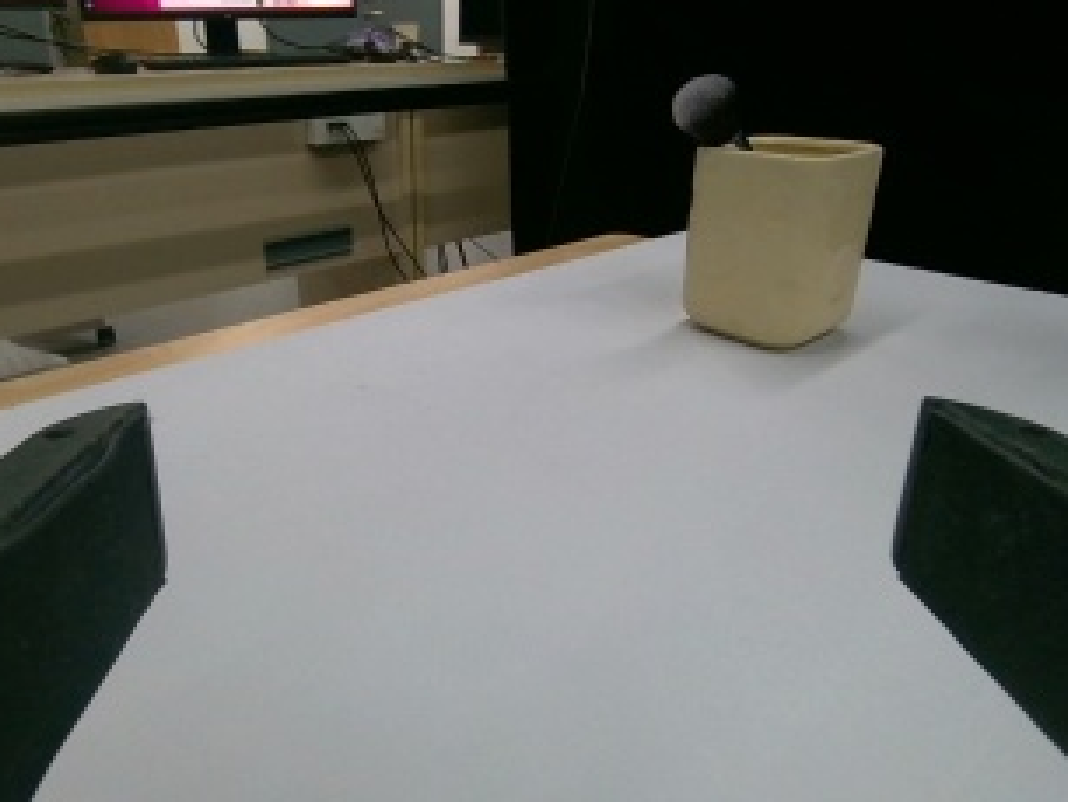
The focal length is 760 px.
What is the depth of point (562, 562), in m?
0.264
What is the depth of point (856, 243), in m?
0.424
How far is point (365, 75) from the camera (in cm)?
130.7
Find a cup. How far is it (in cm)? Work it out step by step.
Position in the image: (786, 194)
Opposite edges: (687, 229), (864, 251)
Size in pixels = √((864 - 687)² + (251 - 229)²) = 178 px
Actual size ≈ 9.8 cm
Distance = focal length × actual size / size in pixels = 760 × 9.8 / 178 = 41.8 cm
